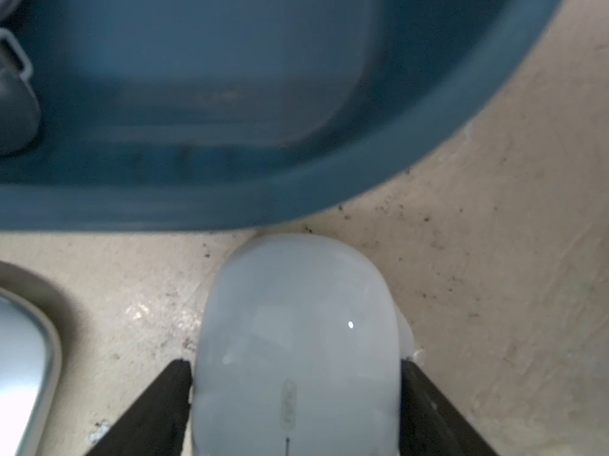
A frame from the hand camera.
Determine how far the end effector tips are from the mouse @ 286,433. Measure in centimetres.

2.2

